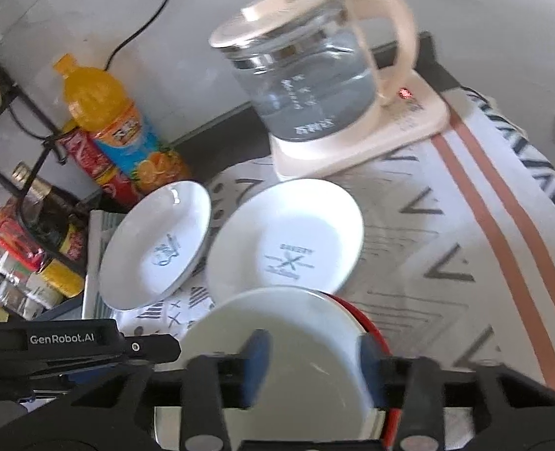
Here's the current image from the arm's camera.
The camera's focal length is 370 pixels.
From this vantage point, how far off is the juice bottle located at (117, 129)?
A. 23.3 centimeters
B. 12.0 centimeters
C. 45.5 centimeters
C
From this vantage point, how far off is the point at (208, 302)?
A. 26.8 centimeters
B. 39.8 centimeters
B
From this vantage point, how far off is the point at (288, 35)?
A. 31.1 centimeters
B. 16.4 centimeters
A
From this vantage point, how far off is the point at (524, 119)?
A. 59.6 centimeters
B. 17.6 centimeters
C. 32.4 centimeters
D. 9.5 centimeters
A
